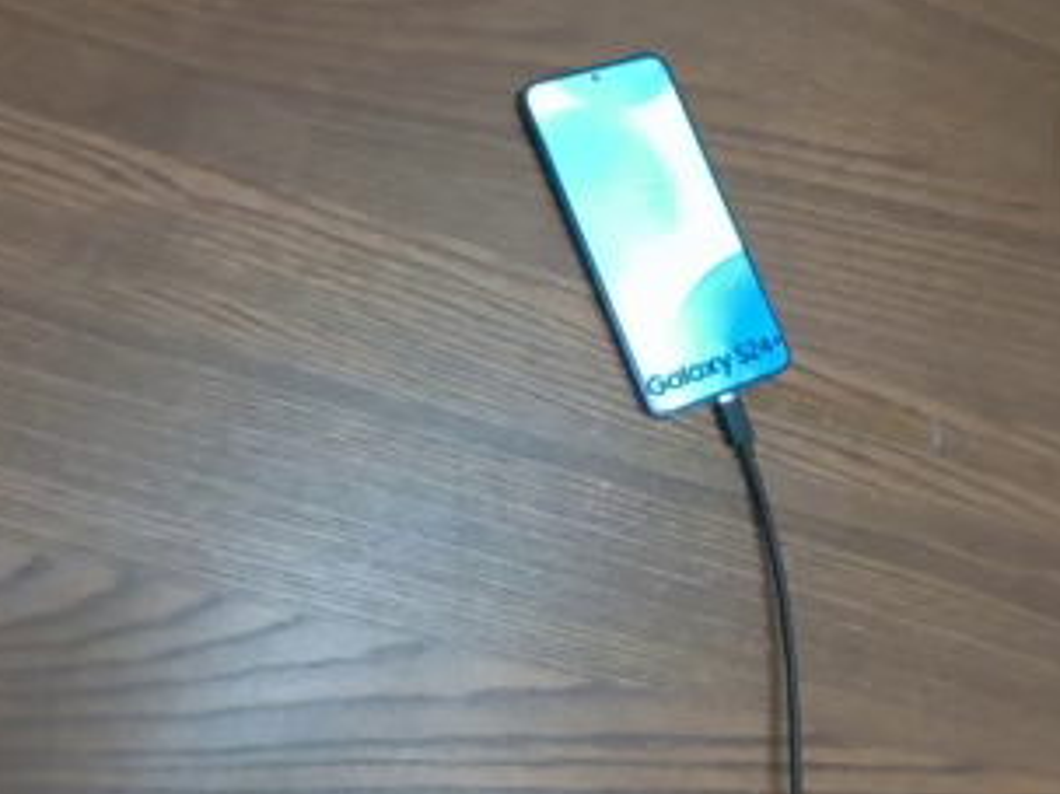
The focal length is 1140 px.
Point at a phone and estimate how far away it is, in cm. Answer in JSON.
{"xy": [610, 117], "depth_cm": 50.3}
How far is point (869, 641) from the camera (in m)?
0.497
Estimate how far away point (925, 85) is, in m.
0.575
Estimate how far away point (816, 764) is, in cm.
47.8
